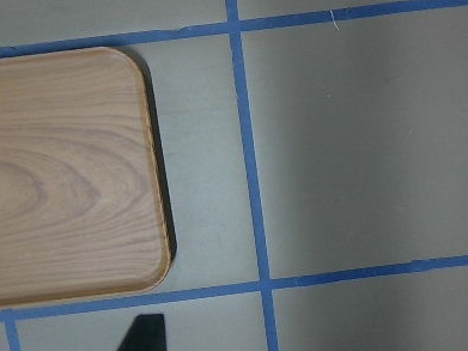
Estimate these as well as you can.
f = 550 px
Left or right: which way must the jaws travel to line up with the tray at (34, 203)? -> left
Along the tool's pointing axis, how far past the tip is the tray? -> approximately 13.2 in
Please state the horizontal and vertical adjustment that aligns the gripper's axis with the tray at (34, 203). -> 9.5 in to the left, then 1.8 in down
